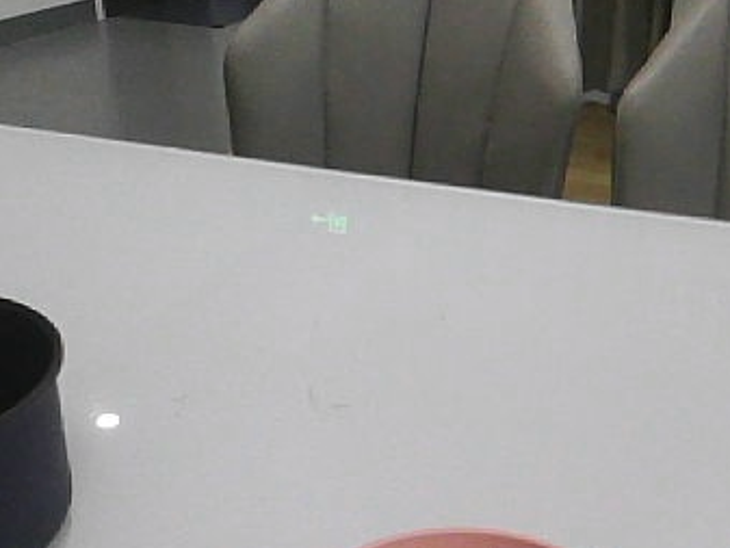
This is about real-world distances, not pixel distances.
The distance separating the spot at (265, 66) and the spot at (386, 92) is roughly 165mm.
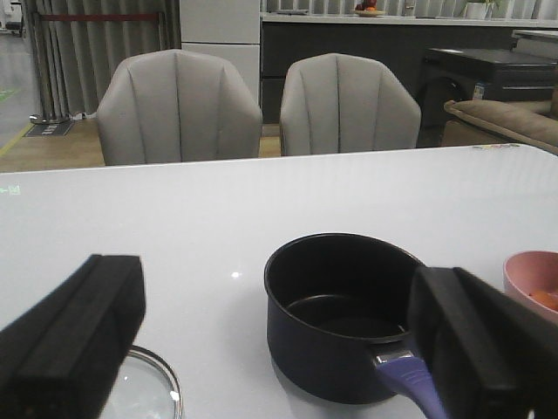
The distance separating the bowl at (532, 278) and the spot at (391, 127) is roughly 949mm.
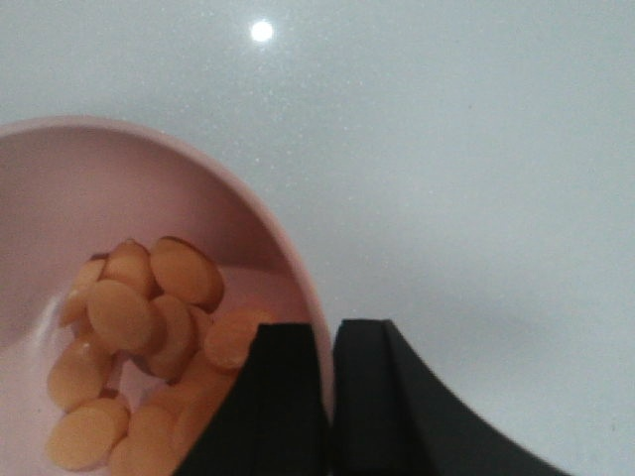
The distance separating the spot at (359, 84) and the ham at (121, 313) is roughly 112mm.
